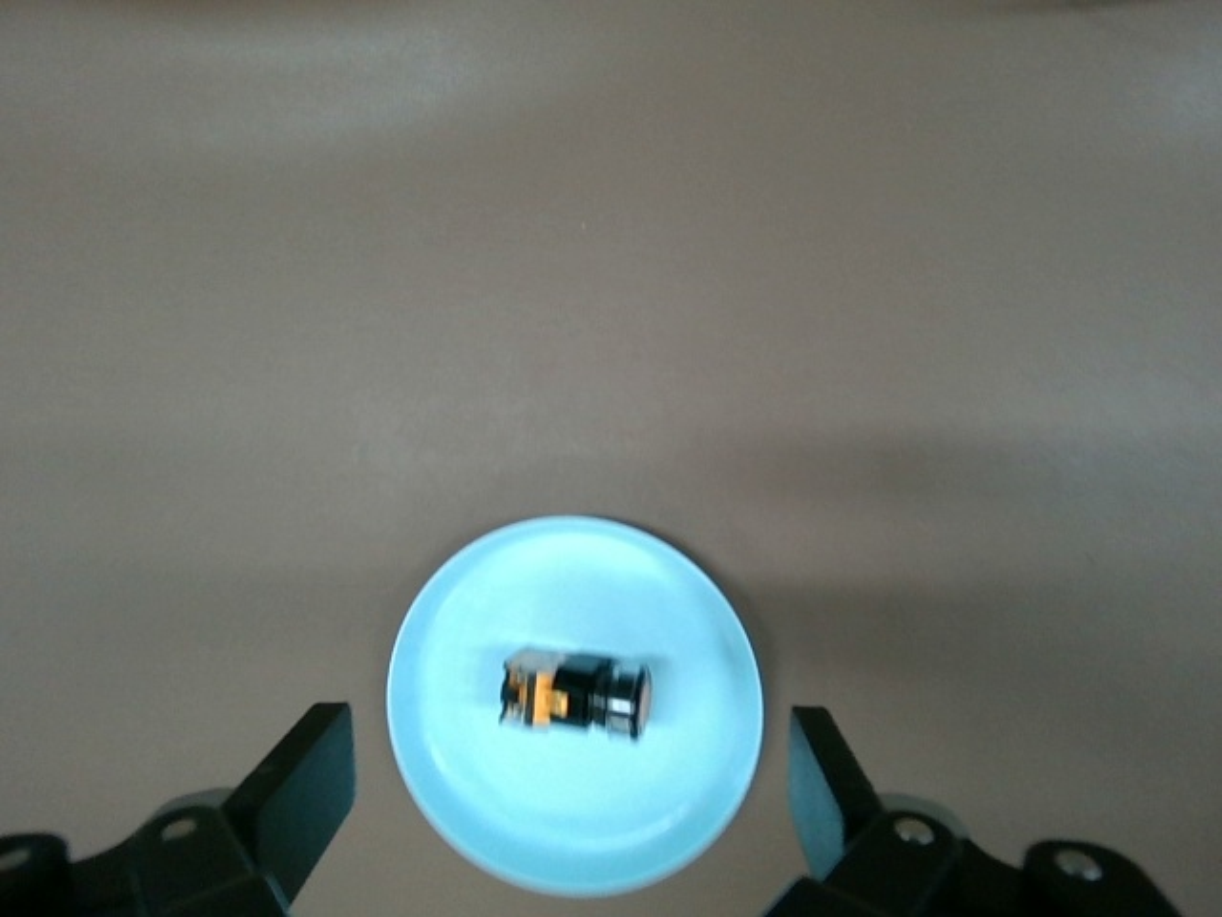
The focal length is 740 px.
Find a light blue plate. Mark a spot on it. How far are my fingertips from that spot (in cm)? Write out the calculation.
Where the fingertips would meet: pixel (570, 746), depth ≈ 16.4 cm
Light blue plate: pixel (566, 810), depth ≈ 37.6 cm
Ahead = object depth - fingertip depth = 37.6 - 16.4 = 21.2 cm
Right of the fingertips ≈ -1.6 cm
Down from the fingertips ≈ 11.4 cm
Total distance = √(ahead² + right² + down²) = √(21.2² + (-1.6)² + 11.4²) = 24.1 cm
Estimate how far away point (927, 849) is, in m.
0.100
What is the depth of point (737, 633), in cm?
35.7
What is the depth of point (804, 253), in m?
0.362
